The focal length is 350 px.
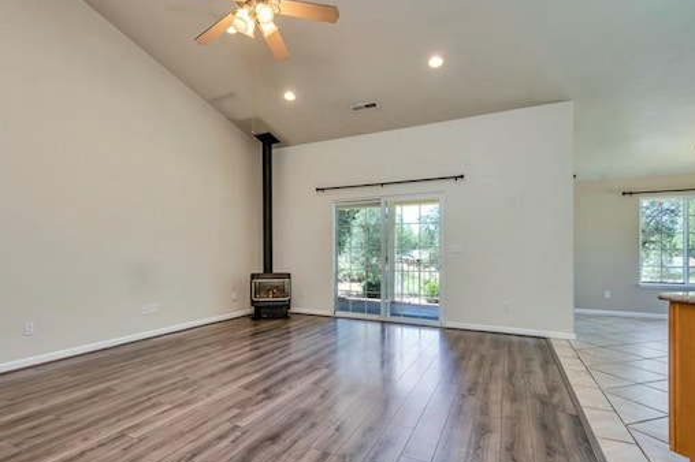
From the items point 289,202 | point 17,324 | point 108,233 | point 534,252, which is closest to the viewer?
point 17,324

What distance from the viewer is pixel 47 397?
2.58 metres

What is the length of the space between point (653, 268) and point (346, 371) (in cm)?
661

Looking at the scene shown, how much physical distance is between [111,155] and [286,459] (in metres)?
4.03

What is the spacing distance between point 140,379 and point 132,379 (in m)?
0.07

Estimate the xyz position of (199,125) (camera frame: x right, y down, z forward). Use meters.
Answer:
(-2.37, -1.67, 5.36)

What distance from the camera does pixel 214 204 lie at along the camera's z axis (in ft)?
18.3

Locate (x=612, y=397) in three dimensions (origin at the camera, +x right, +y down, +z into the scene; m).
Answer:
(2.06, 1.31, 2.94)

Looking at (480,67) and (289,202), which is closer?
(480,67)

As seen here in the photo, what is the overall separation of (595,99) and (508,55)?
4.69ft

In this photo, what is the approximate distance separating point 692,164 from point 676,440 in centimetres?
640

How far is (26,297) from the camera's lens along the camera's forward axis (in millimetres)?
3219

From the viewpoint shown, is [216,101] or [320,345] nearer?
[320,345]

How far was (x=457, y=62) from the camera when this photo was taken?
441 centimetres

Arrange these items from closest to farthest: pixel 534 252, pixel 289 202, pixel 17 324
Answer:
1. pixel 17 324
2. pixel 534 252
3. pixel 289 202

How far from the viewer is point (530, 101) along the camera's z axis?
4.93m

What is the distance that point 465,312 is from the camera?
5329mm

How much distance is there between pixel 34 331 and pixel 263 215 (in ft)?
12.4

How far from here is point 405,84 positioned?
482 cm

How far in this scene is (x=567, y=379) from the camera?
131 inches

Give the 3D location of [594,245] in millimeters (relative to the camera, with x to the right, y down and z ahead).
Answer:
(4690, 283, 7208)

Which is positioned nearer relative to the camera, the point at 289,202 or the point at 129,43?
the point at 129,43

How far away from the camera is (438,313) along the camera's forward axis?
5.51 m
